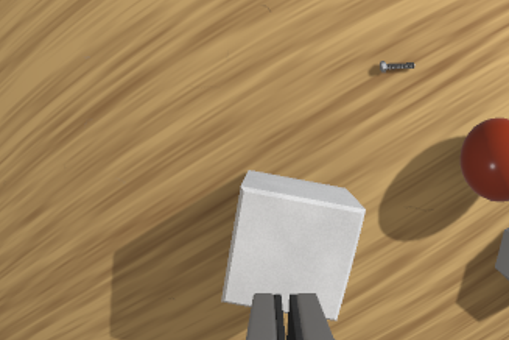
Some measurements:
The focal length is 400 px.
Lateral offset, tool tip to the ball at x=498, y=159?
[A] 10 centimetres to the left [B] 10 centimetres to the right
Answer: B
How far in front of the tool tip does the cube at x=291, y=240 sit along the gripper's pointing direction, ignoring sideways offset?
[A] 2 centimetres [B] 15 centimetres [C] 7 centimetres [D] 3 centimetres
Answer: D
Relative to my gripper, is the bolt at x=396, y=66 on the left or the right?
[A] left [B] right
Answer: B
